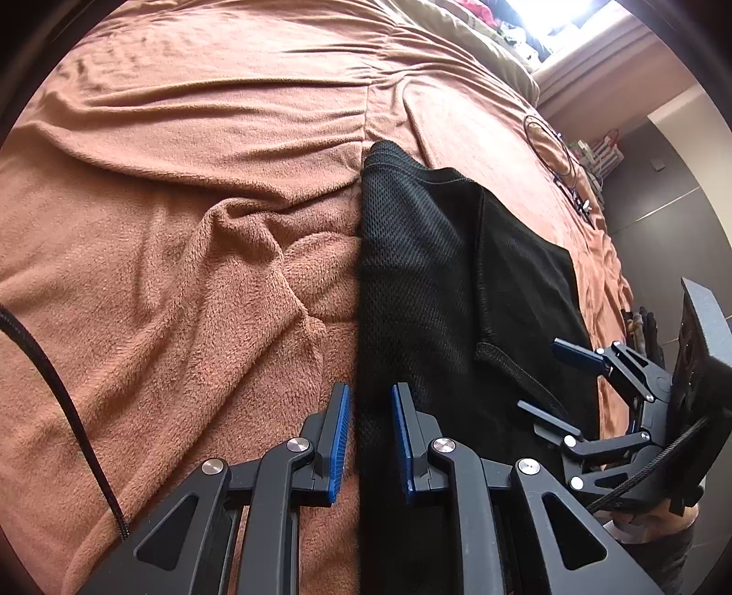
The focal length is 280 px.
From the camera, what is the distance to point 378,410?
119mm

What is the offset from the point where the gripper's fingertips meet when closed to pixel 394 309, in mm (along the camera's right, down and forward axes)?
(13, -39, 1)

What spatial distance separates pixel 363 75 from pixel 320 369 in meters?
0.318

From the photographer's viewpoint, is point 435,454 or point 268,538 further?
point 435,454

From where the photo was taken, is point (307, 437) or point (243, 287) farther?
point (243, 287)

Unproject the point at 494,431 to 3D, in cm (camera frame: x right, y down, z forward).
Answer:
(7.5, 6.7, 14.4)

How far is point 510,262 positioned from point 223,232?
0.617ft

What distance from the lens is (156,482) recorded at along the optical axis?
66 mm

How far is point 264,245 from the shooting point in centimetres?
11.6

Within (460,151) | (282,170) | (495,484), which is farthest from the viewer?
(460,151)

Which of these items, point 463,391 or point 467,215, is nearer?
point 463,391

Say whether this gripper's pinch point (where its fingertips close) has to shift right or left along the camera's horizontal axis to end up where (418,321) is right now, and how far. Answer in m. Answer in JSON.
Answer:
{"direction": "right", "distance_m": 0.025}

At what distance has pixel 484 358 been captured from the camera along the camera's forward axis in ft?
0.494

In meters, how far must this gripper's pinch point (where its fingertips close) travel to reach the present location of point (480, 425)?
0.069

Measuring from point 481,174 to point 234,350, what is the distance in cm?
29.2

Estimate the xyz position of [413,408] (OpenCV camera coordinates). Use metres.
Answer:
(0.017, 0.034, 0.101)

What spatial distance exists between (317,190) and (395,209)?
4.4 cm

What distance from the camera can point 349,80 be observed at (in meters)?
0.208

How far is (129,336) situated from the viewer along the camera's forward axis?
8.1cm

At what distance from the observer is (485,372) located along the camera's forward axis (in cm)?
15.1

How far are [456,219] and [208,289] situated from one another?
6.31 inches

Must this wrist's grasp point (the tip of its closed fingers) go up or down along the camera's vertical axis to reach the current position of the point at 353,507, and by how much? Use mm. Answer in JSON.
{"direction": "down", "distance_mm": 47}

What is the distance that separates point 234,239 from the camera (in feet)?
0.358

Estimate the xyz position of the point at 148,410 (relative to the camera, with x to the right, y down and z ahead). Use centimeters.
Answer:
(-8.2, 3.5, 7.7)

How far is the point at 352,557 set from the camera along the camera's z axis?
0.302ft

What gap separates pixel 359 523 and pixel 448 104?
0.464 meters

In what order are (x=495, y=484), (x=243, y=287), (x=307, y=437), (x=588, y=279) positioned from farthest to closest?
(x=588, y=279) > (x=243, y=287) > (x=307, y=437) > (x=495, y=484)
